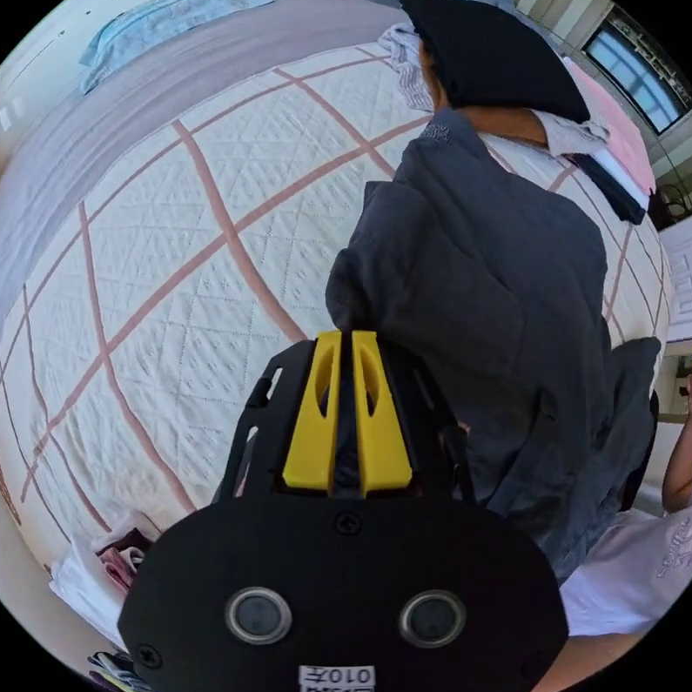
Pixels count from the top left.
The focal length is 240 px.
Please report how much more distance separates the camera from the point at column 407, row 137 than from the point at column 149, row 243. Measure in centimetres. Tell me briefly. Something like 4.1cm.
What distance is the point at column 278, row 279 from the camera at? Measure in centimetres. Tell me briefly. About 21.5cm.
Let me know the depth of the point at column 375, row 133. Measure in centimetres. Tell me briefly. Around 24.0cm.
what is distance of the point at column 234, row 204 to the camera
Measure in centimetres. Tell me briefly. Roughly 21.6cm.
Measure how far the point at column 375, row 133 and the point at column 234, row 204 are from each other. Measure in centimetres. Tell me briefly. My estimate is 20.1cm.
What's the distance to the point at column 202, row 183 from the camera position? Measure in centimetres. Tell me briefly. Estimated at 21.3cm.
